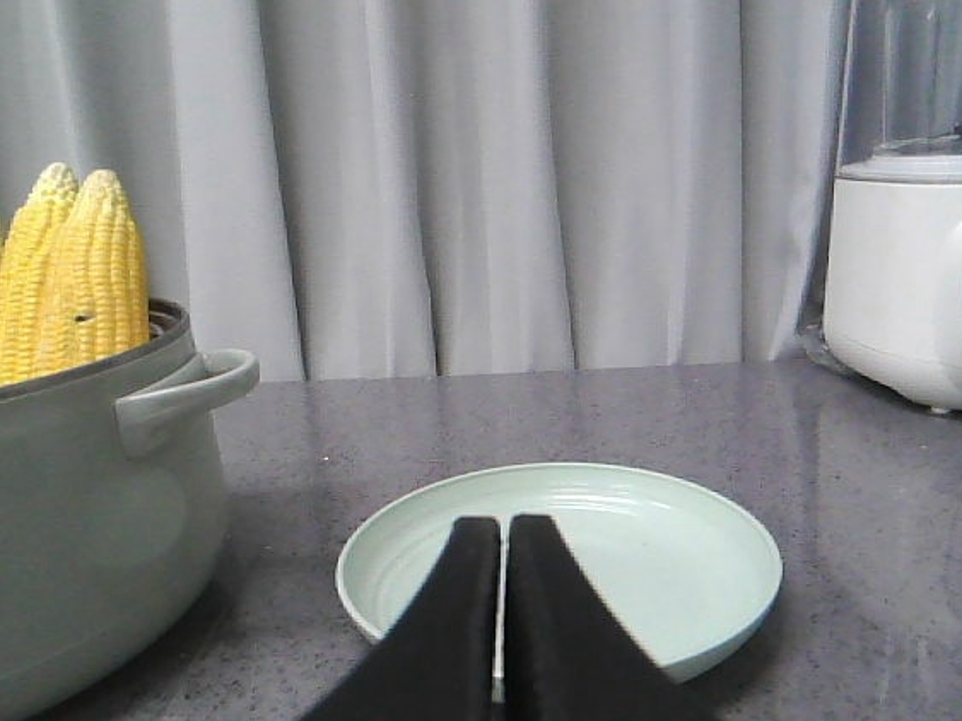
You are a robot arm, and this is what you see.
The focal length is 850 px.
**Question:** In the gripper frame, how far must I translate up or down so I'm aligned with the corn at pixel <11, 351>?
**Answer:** down by 6.6 cm

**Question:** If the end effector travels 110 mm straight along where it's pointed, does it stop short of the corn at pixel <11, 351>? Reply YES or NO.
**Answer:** YES

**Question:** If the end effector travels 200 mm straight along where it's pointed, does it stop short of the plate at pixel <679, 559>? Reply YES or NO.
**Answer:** YES

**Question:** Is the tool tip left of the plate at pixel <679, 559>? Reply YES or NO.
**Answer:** YES

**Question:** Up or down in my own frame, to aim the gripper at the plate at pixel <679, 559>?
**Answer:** down

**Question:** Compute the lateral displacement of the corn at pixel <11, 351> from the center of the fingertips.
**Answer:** left by 22.8 cm

